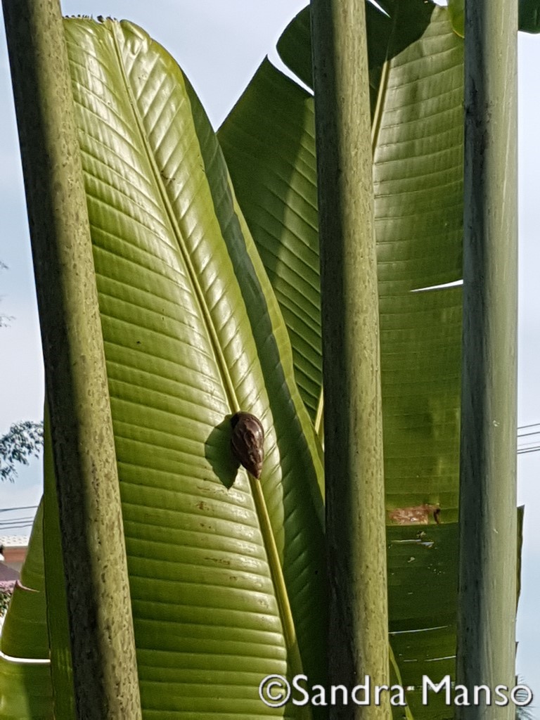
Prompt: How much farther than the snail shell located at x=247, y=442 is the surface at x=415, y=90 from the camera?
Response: Around 1.5 ft

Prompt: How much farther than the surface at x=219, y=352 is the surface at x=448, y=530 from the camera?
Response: Around 0.9 ft

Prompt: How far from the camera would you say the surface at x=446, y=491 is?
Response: Around 6.3 ft

